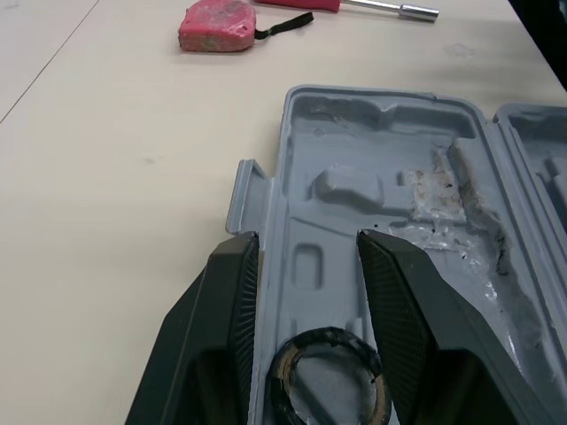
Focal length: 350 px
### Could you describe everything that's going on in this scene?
An open grey plastic case with molded compartments sits on a pale tabletop, with a black ring that looks like a roll of tape lying in it. Two dark gripper fingers reach in from the bottom of the view. Behind the case are a worn red object with a black strap and a tool with a red handle and a metal shaft.

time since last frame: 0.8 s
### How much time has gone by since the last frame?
It has been 0.8 s since the last frame.

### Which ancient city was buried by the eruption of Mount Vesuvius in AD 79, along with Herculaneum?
Pompeii

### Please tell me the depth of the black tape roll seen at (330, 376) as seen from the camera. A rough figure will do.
13cm.

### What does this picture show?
It shows a gripper's two dark fingers over an open grey molded case on a light table, with a couple of red tools in the background.

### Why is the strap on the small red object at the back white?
It isn't white; the strap is black.

